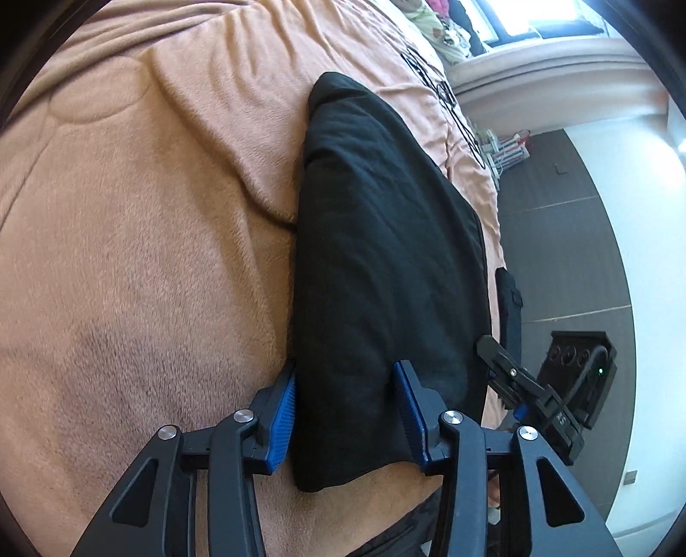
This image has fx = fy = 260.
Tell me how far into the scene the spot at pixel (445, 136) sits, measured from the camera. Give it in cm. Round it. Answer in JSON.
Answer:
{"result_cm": 38}
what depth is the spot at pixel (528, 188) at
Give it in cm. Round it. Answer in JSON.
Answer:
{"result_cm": 131}
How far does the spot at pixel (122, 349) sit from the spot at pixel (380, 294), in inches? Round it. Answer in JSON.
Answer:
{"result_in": 4}
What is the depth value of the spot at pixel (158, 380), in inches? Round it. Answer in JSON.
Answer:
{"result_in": 3}
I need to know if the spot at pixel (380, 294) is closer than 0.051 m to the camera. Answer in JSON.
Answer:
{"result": false}
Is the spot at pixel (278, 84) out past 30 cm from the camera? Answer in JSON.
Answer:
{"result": false}
